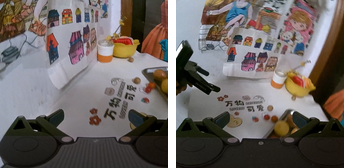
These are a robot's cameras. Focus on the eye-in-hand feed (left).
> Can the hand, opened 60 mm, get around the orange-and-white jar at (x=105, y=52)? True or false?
false
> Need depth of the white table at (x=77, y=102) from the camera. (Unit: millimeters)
roughly 298 mm
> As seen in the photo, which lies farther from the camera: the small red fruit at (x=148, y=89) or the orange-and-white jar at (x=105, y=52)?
the orange-and-white jar
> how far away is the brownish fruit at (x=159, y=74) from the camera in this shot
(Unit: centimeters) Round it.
roughly 36 cm
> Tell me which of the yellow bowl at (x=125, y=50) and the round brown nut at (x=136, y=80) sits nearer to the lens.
the round brown nut
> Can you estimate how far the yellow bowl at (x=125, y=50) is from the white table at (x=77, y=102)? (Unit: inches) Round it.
roughly 15 in
